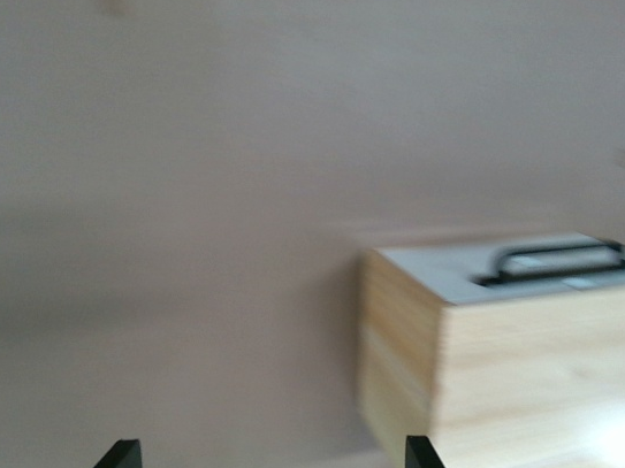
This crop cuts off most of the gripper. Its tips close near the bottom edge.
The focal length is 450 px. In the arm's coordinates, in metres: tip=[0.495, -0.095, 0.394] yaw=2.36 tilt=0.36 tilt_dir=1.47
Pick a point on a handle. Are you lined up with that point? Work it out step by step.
Handle: pixel (501, 277)
Going straight down, the gripper lands at: (216, 215)
Error right in the image ≈ 0.283 m
Error up in the image ≈ -0.056 m
Image right, in the arm's axes = (cos(yaw), sin(yaw)) = (cos(2.36), sin(2.36)) = (-0.710, 0.704)
Image up, in the arm's axes = (-sin(yaw), cos(yaw)) = (-0.704, -0.710)
Move = error right * image right + error up * image up = 0.283 * (-0.710, 0.704) + (-0.056) * (-0.704, -0.710) = (-0.162, 0.239) m
Goal = tip + move = (0.495, -0.095) + (-0.162, 0.239) = (0.333, 0.144) m
Length of the move = sqrt((-0.162)^2 + 0.239^2) = 0.289 m
Lined up (within 0.02 m)? 0.289 >= 0.02, so no
